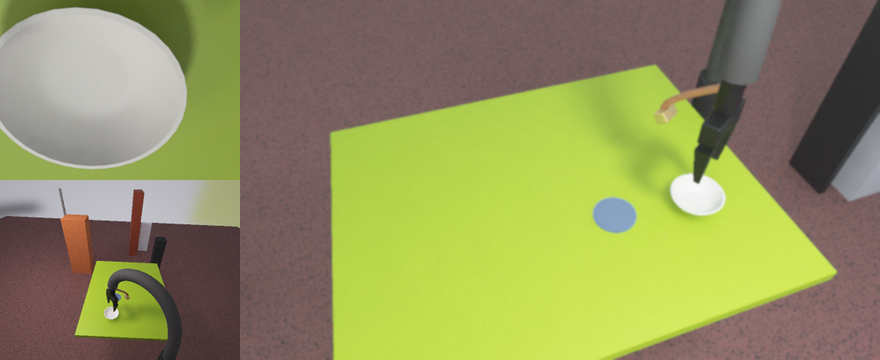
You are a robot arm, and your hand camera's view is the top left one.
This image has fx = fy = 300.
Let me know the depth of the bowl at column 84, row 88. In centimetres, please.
~18.9 centimetres
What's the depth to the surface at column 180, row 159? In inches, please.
~9.2 inches
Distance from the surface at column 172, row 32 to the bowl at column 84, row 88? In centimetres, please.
~6.3 centimetres
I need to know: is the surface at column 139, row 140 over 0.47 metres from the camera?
no
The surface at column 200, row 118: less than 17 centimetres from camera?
no
